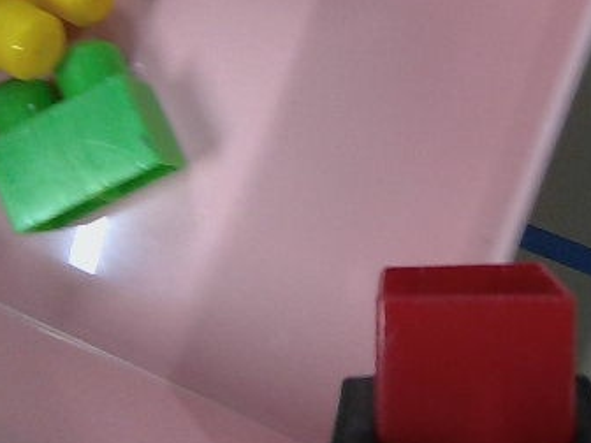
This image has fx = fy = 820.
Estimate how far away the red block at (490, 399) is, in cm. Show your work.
Real size ≈ 3.1 cm
Edges: (375, 399), (574, 399)
Size in the image = 574 - 375 = 199 px
Distance from the camera = focal length * real size / size in the image = 820 * 3.1 / 199 = 12.8 cm
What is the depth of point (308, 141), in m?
0.34
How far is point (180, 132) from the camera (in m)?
0.34
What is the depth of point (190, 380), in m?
0.34
